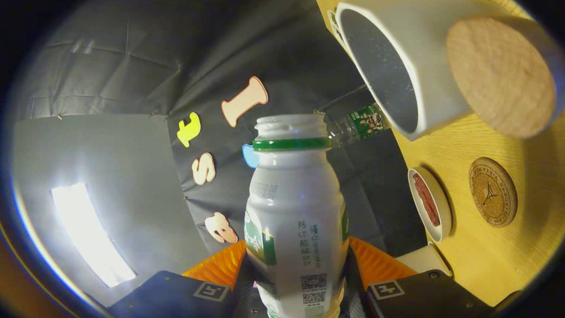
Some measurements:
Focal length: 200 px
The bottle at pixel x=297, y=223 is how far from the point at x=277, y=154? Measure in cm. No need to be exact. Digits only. 4
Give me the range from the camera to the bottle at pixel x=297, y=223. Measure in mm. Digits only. 85
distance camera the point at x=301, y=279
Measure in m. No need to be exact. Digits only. 0.09
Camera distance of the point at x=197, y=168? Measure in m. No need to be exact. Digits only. 1.22
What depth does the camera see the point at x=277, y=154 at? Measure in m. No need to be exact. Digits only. 0.09
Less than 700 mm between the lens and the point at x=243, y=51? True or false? False.
